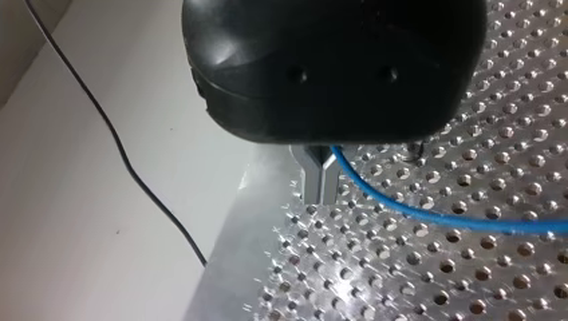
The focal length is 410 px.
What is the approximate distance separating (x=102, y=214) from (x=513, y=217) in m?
1.32

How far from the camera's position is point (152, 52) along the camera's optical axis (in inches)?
69.75

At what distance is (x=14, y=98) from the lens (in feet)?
6.49

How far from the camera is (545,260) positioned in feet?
0.77

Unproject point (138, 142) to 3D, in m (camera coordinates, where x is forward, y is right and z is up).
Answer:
(1.507, -0.554, 0.113)

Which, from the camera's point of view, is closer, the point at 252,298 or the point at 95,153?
the point at 252,298

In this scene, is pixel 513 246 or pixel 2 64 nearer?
pixel 513 246

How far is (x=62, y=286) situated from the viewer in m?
1.25

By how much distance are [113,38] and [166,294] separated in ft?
4.59

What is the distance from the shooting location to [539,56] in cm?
29.7

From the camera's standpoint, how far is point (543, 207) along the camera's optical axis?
248 millimetres

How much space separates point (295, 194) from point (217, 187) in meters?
0.97

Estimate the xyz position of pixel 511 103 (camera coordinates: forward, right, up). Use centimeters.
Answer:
(28.9, 15.7, 4.9)

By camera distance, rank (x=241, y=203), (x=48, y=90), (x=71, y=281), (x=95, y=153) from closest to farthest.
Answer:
(x=241, y=203) → (x=71, y=281) → (x=95, y=153) → (x=48, y=90)

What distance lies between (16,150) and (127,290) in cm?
101.1

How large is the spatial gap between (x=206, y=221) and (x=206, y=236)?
1.90 inches

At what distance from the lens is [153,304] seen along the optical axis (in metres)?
1.10

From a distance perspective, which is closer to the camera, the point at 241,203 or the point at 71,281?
the point at 241,203

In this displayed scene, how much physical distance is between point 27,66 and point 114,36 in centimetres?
59.3

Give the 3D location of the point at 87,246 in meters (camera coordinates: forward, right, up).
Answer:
(1.292, -0.635, -0.233)

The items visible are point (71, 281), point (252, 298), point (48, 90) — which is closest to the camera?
point (252, 298)

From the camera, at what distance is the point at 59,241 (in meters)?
1.35

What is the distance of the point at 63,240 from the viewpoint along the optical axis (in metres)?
1.35
